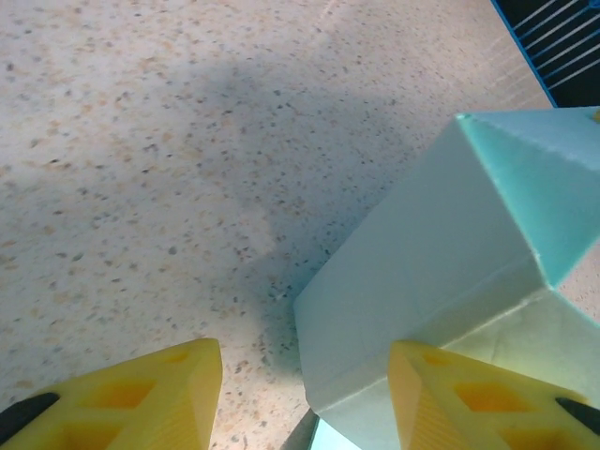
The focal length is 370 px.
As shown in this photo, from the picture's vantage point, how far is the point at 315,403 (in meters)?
0.13

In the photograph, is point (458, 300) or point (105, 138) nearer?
point (458, 300)

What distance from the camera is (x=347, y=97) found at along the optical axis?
0.787ft

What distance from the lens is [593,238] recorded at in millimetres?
73

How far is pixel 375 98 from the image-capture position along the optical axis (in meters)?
0.26

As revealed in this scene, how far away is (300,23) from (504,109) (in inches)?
11.30

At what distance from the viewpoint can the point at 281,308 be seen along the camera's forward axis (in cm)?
16.0

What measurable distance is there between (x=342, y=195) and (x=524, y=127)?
12.2cm

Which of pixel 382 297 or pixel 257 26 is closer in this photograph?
pixel 382 297

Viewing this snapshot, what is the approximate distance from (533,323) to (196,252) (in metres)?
0.12

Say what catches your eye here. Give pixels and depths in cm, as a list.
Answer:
- raised panel (422, 272): 9.3 cm

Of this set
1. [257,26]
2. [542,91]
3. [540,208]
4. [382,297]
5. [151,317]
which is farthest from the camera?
[542,91]

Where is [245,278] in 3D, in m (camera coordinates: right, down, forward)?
(-0.023, 0.023, 0.154)

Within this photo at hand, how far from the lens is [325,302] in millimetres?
137

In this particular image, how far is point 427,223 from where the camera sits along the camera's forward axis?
9.6cm

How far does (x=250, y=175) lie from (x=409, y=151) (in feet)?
0.45

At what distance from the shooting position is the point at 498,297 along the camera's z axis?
0.245ft

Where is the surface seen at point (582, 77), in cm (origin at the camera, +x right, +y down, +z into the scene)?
(42.7, -22.2, 54.6)
